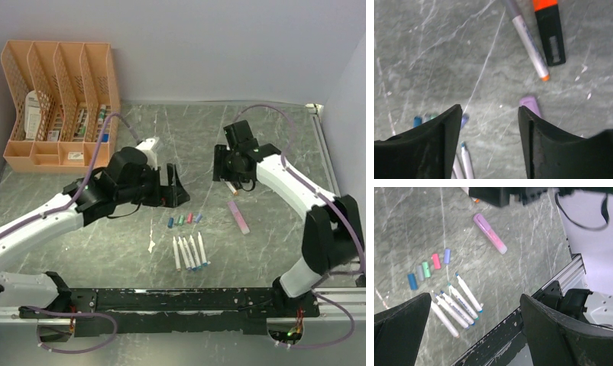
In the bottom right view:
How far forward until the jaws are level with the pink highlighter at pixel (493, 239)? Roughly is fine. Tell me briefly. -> Roughly 242 mm ahead of the tips.
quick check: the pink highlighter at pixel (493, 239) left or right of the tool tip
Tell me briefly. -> Confirmed: right.
